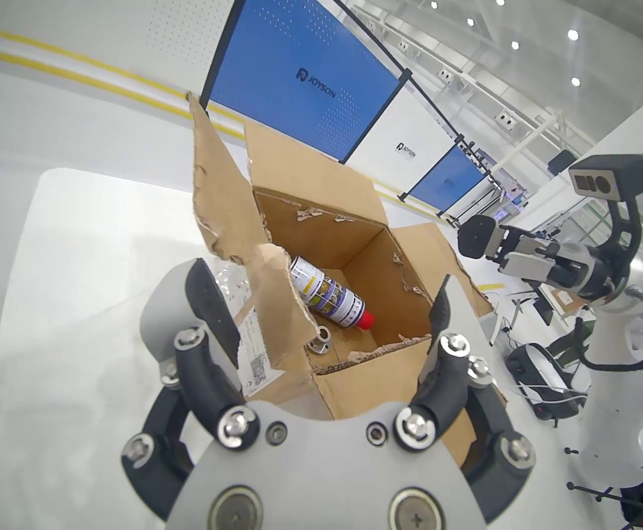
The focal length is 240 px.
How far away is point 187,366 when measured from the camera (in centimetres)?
6.9

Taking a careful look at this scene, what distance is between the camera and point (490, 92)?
565.1 centimetres

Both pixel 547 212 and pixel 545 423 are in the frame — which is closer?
pixel 545 423

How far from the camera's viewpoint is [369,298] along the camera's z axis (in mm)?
512

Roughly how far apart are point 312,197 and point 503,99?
26.043 ft

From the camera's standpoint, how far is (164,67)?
1498 millimetres

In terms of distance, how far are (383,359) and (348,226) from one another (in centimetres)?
25.7

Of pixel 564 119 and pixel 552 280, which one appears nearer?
pixel 552 280

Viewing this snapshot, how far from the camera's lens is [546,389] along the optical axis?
2.04 metres

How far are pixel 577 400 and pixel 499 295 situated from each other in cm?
162.5

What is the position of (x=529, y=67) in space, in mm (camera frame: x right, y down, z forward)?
(4957, -4901, 5292)

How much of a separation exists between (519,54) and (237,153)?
7.85m

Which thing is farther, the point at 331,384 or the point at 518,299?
the point at 518,299

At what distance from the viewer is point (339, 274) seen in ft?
1.86

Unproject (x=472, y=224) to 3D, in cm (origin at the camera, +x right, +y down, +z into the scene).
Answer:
(19.3, -5.4, 31.6)

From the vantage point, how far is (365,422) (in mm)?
61

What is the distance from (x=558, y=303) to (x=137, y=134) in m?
3.21

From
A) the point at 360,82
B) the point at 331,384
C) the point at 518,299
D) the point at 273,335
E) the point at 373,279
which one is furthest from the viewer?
the point at 518,299

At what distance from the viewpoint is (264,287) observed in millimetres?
126

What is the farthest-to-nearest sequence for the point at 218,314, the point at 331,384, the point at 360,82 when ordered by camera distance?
the point at 360,82, the point at 331,384, the point at 218,314

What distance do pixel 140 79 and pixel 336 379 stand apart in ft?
7.52

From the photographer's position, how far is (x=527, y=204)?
5.15 m

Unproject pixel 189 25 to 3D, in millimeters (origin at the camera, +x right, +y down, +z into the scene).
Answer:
(-870, -1493, 1367)
